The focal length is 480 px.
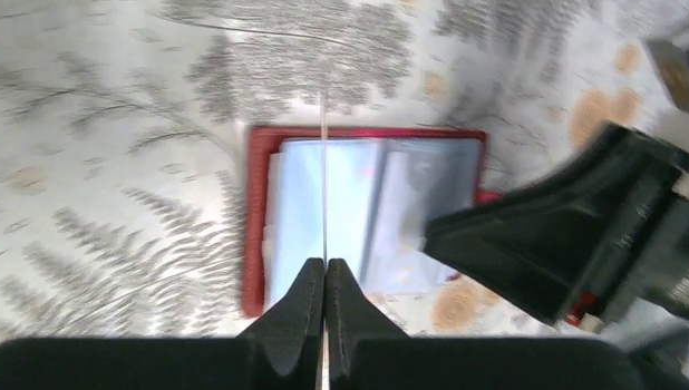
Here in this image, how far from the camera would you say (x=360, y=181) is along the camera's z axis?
0.263 meters

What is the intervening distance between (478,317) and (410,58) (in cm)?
20.5

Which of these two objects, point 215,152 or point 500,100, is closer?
point 215,152

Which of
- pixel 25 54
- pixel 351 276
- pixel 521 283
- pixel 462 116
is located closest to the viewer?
pixel 351 276

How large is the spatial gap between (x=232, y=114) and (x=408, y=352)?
8.23 inches

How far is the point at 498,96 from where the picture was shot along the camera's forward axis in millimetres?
309

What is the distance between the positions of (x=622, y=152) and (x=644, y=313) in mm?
357

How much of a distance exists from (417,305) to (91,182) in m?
0.218

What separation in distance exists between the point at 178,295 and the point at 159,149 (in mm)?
76

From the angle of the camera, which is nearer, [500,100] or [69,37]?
[69,37]

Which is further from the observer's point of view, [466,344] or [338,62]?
[338,62]

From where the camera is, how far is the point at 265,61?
0.229 m

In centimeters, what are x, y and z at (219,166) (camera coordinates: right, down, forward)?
(-6.1, -1.4, 23.2)

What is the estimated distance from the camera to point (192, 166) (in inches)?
8.90

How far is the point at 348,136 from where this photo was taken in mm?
261

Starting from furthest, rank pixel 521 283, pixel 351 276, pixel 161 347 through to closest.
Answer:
1. pixel 521 283
2. pixel 351 276
3. pixel 161 347

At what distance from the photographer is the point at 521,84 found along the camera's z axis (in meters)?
0.316

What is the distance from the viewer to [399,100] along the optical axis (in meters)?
0.273

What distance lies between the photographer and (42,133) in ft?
0.630

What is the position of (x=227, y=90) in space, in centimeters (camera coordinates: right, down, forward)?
(-5.5, -4.9, 22.4)

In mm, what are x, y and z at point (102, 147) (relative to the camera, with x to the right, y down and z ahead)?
(-105, -20, 204)

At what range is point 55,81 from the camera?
18.9 cm

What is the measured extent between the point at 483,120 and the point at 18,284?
0.879 feet
